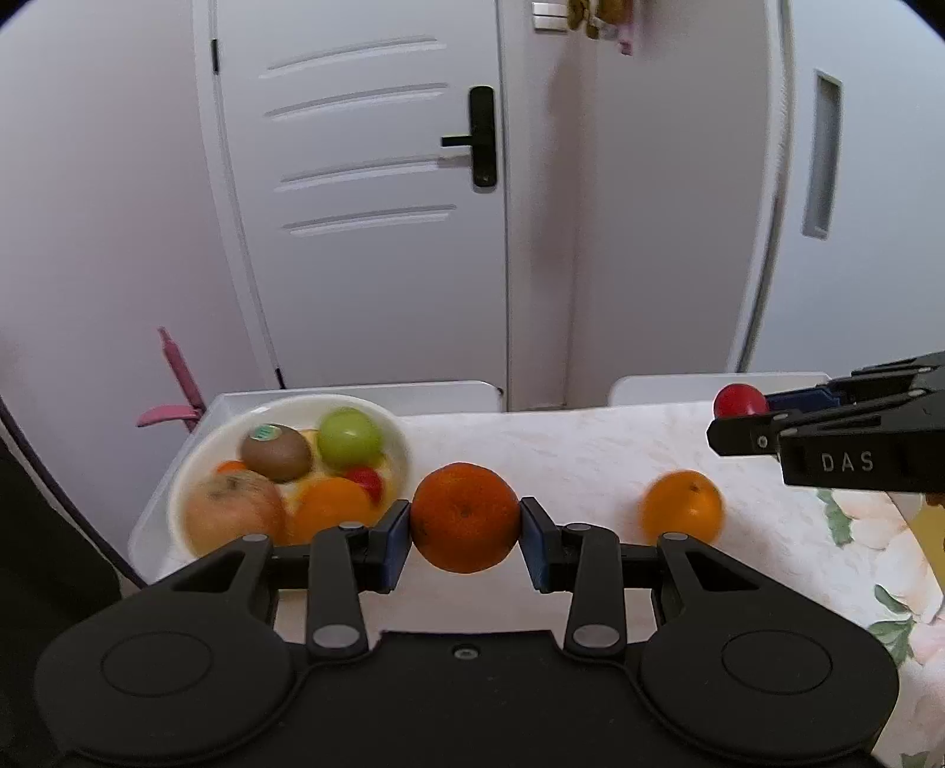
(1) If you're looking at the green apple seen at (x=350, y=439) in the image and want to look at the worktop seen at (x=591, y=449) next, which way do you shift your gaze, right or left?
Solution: right
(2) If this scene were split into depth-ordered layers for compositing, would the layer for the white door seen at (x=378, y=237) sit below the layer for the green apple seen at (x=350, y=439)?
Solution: yes
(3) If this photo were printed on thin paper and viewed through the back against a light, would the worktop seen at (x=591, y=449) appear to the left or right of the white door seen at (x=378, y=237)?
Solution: left
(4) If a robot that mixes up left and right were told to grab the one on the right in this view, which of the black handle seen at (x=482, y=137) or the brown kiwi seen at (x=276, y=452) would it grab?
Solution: the brown kiwi
